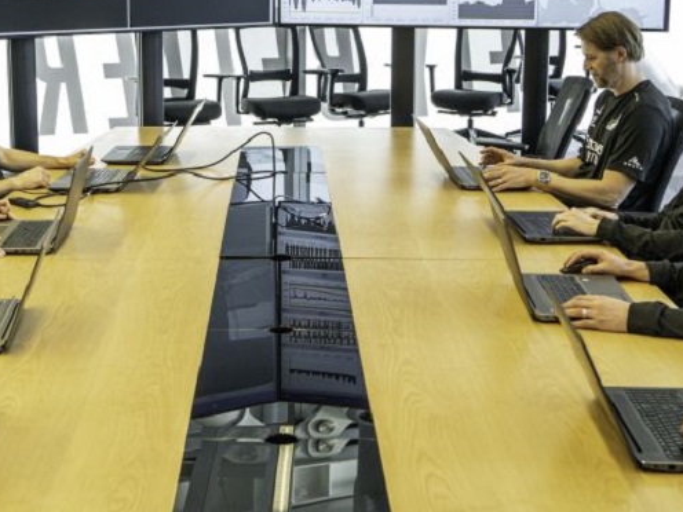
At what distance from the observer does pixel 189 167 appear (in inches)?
167

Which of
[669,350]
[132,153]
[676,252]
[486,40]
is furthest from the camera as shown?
[486,40]

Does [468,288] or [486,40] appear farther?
[486,40]

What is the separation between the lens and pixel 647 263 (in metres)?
3.02

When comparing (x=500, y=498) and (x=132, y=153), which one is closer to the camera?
(x=500, y=498)

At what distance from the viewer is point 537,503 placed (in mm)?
1795

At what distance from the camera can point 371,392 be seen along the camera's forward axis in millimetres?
2182

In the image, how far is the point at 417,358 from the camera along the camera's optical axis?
2345mm

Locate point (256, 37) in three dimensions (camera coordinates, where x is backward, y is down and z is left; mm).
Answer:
(-8185, -1425, 553)

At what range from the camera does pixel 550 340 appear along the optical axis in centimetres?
248

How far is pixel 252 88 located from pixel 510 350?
20.5ft

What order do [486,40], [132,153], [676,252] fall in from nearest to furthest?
[676,252] → [132,153] → [486,40]

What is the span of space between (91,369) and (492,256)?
1182 millimetres

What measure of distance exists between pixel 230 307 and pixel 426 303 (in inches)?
16.2

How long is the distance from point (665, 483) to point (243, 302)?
1093mm

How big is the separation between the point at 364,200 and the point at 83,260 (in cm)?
101

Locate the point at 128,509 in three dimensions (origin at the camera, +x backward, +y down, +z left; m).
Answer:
(-1.74, 0.35, 0.29)

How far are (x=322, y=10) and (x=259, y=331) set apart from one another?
2728mm

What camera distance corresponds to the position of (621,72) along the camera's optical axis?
394 centimetres

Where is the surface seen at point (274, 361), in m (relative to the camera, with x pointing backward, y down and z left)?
(-2.34, 0.19, 0.12)

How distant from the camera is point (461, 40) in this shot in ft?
25.3

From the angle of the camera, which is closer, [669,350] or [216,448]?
[216,448]

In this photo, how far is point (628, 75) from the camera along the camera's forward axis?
396cm
